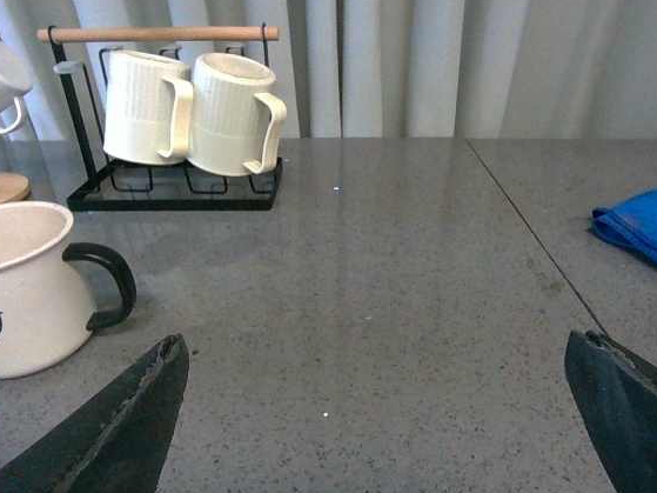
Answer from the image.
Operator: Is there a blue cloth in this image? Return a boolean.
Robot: True
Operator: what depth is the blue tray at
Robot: Blue tray not visible
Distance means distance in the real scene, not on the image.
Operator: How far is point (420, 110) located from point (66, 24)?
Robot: 21.2 in
